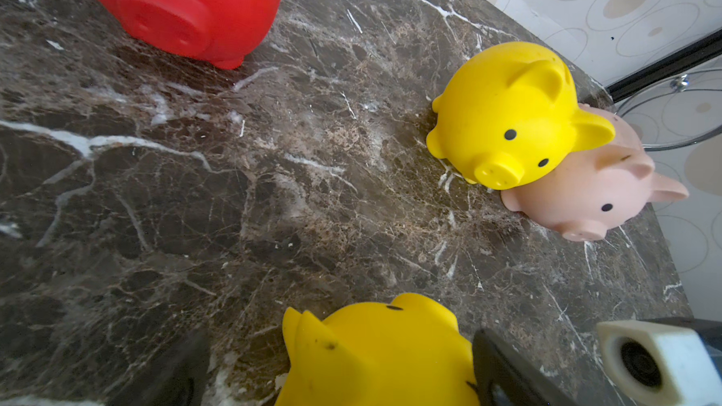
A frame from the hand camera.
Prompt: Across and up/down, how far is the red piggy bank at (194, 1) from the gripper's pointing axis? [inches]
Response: Left by 2.5 inches / up by 4.1 inches.

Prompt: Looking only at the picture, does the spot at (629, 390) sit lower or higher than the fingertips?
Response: Lower.

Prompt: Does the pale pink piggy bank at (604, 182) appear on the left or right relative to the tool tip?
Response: Right.

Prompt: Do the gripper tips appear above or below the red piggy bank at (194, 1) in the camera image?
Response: Below.

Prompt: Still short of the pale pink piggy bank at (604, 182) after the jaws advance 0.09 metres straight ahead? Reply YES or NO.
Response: YES.

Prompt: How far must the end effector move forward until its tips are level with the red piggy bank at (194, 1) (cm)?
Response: 8.2 centimetres.

